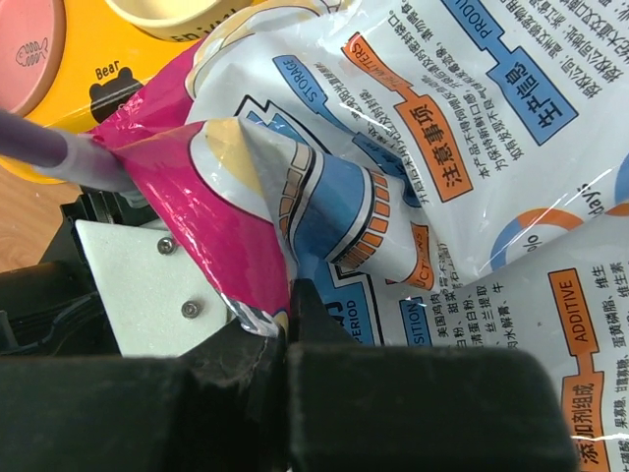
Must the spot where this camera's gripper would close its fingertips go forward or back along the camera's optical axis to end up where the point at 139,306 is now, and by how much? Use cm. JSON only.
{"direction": "back", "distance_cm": 2.5}

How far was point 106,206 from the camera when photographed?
139 millimetres

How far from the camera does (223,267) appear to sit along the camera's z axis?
100mm

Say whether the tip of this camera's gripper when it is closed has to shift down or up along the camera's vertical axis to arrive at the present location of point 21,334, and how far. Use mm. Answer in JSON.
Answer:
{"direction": "down", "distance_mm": 20}

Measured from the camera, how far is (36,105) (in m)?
0.300

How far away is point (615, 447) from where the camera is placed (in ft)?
0.467

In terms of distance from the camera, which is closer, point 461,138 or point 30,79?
point 461,138

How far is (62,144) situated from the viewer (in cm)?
8.4

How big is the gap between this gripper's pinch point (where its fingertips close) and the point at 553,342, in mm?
95

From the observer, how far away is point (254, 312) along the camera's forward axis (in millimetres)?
100

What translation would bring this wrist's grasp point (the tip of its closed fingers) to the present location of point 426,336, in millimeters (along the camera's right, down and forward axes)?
(48, 19, 2)

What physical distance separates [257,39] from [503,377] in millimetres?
131

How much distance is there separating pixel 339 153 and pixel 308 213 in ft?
0.075

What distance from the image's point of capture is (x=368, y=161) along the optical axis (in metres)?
0.136

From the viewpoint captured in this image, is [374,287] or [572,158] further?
[374,287]

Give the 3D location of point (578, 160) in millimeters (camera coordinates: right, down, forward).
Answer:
(77, -22, 122)

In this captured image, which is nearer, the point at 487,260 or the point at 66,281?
the point at 487,260

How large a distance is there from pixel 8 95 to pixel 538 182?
390 mm

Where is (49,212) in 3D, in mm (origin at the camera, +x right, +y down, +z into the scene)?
(-228, -20, 358)

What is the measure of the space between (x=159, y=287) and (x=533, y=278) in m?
0.126

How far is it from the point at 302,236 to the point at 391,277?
32 mm

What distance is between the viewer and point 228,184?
10.4 cm

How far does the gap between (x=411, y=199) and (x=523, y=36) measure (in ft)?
0.193

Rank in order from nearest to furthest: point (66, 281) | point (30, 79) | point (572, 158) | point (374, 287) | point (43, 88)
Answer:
point (572, 158) < point (374, 287) < point (66, 281) < point (43, 88) < point (30, 79)

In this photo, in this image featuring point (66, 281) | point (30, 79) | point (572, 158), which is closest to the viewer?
point (572, 158)

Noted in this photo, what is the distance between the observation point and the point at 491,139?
0.416ft

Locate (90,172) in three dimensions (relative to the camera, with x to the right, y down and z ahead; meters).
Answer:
(-0.051, -0.014, 0.095)
